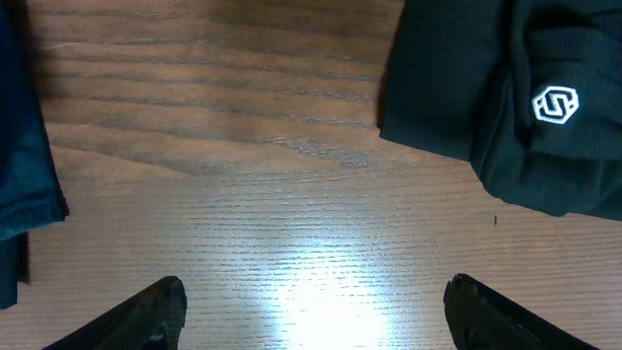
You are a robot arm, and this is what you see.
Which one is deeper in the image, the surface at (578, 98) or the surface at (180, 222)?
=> surface at (180, 222)
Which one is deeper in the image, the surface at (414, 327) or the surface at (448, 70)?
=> surface at (414, 327)
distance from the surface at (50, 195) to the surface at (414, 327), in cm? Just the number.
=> 22.6
